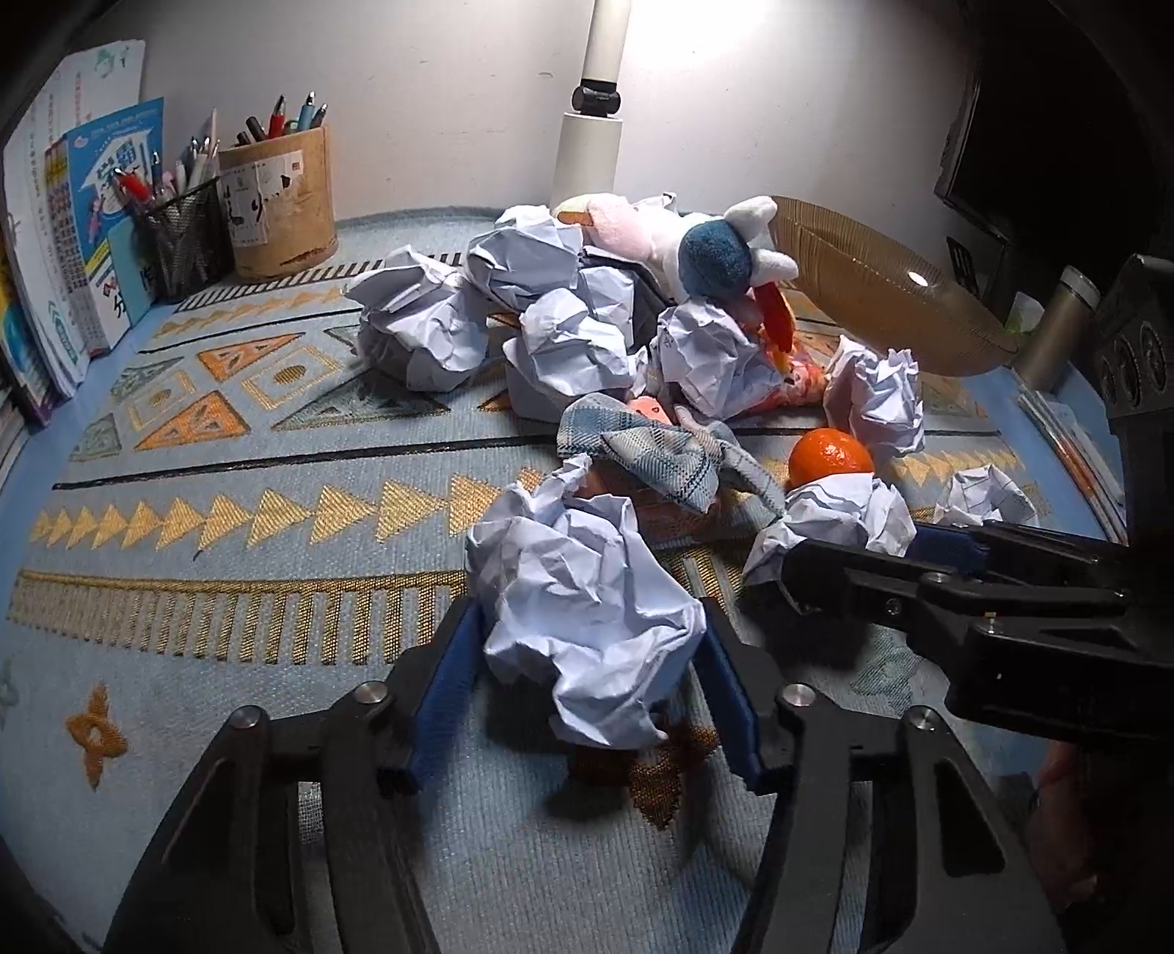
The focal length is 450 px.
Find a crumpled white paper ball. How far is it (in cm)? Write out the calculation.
Position in the image: (579, 608)
Endpoints: (495, 675), (658, 562)
Size in pixels = √((658 - 495)² + (675 - 562)²) = 198 px
True size ≈ 4.8 cm
Depth = focal length × true size / size in pixels = 450 × 4.8 / 198 = 10.9 cm
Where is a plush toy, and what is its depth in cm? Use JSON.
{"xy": [660, 243], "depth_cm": 24.6}
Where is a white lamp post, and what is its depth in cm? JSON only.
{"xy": [595, 110], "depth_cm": 24.6}
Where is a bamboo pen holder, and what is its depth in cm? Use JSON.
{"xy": [279, 197], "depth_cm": 22.5}
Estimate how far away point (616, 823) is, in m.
0.10
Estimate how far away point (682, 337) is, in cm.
17.5
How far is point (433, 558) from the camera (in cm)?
14.5
